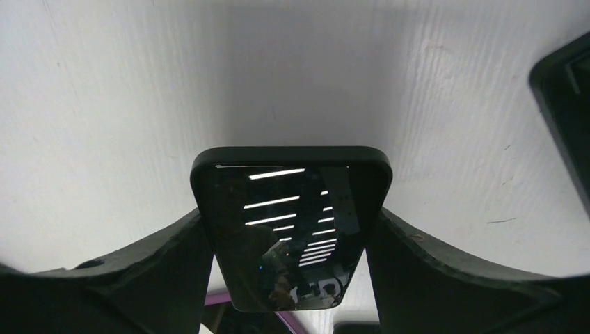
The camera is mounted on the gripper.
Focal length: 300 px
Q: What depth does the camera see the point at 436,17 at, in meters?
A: 0.116 m
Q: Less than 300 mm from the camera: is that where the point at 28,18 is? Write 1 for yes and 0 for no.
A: 1
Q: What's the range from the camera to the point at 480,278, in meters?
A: 0.063 m
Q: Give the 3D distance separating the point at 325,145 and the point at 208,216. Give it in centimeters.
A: 6.6 cm
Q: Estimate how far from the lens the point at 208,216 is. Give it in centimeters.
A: 12.1 cm
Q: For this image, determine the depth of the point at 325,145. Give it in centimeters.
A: 15.1 cm
